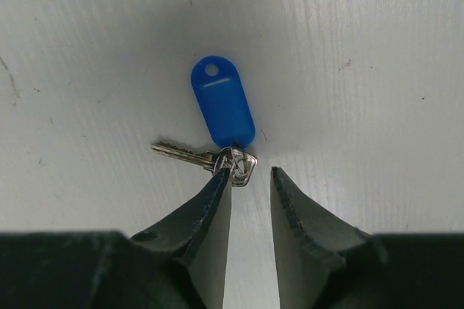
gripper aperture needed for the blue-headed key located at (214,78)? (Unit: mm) 22 mm.
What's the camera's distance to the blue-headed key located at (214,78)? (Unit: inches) 5.7 in.
